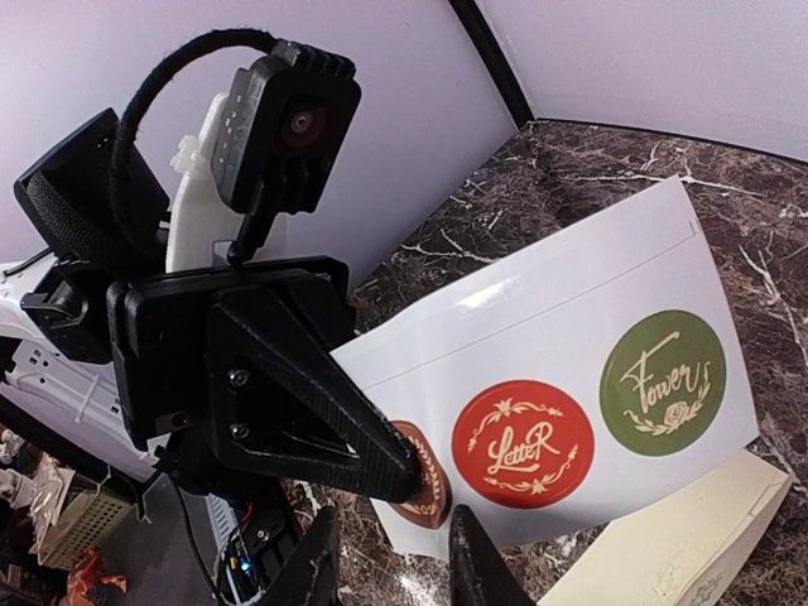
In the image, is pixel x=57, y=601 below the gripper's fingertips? yes
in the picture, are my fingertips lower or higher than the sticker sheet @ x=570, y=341 lower
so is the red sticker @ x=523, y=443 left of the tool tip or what no
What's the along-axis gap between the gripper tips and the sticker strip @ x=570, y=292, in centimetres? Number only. 1.5
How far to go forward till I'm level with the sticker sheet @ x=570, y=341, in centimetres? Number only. 1.1
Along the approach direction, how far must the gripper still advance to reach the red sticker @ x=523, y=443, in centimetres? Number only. 0.6
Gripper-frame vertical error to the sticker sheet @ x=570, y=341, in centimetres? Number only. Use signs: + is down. -4.4
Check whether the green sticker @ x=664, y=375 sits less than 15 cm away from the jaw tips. yes
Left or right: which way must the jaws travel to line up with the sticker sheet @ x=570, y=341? right
